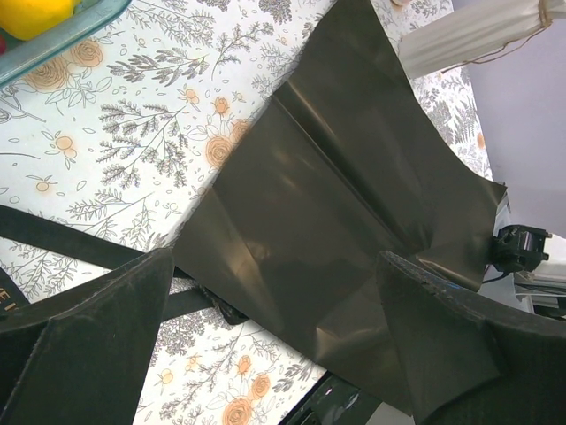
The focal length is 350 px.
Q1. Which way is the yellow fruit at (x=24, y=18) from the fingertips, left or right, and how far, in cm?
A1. left 18

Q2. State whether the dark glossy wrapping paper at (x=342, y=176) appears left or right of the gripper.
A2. right

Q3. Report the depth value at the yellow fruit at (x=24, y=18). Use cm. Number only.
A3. 24

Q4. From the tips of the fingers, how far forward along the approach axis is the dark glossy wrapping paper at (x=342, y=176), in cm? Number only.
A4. 30

